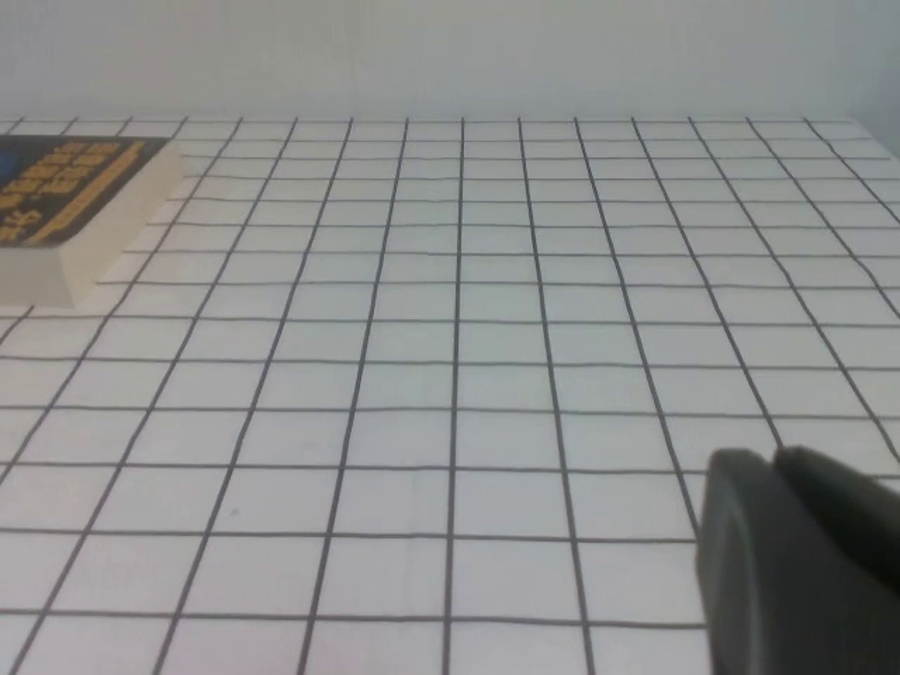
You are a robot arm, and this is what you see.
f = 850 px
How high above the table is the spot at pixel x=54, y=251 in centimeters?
It's 3.4 centimeters up.

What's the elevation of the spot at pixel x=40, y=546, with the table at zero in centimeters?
It's 0.0 centimeters up.

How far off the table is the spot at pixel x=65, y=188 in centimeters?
Its height is 3.5 centimeters.

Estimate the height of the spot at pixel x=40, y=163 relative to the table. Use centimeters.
It's 3.6 centimeters up.

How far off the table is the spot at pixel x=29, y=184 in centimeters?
Its height is 3.5 centimeters.

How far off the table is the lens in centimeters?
The camera is at 24.4 centimeters.

